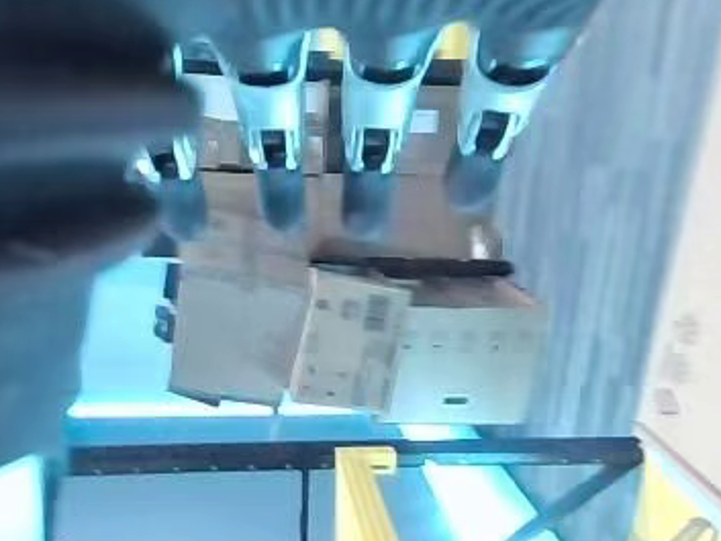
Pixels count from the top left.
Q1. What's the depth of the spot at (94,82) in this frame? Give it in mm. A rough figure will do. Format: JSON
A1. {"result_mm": 60}

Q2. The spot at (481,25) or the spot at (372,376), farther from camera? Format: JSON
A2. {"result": "spot at (372,376)"}

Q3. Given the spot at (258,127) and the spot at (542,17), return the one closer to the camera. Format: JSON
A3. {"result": "spot at (542,17)"}

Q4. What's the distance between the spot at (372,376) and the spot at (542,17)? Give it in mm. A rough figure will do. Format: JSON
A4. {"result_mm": 1488}

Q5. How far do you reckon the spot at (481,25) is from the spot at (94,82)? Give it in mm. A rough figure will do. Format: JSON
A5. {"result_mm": 57}

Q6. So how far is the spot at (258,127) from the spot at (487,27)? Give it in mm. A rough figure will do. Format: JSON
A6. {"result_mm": 84}

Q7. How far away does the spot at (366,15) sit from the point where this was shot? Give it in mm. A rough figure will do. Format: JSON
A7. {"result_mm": 88}

